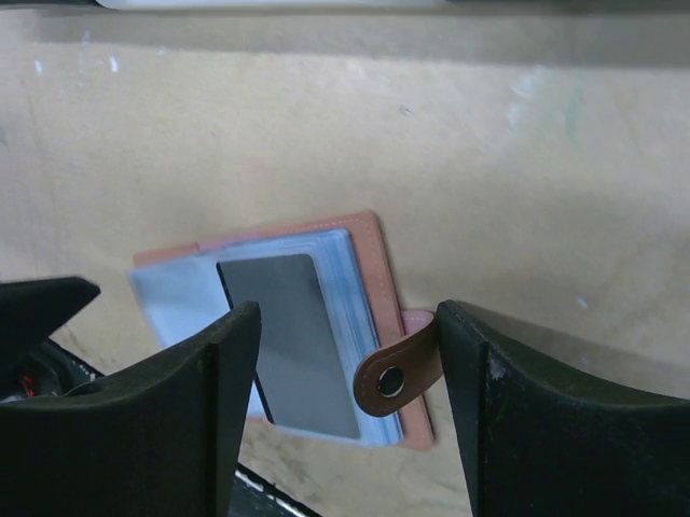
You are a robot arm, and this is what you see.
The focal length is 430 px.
Operator: In terms of distance to the camera, which is greater: pixel [494, 269] or pixel [662, 304]?
Robot: My answer is pixel [494, 269].
Operator: Ranking pixel [189, 19] and pixel [610, 23] by distance from the camera, which comes out farther?
Robot: That would be pixel [189, 19].
Operator: Which has more distance from the camera: pixel [356, 84] or pixel [635, 162]?
Robot: Pixel [356, 84] lies farther out.
Operator: Where along the depth axis is pixel [102, 318], counting from the camera, in m?
Robot: The camera is 0.302 m from pixel [102, 318].
Operator: how far away is pixel [102, 318] from pixel [494, 269]
Measure in m.
Robot: Close to 0.282 m.
Operator: What's the distance between pixel [189, 19] and pixel [635, 162], in m?
Robot: ~0.165 m
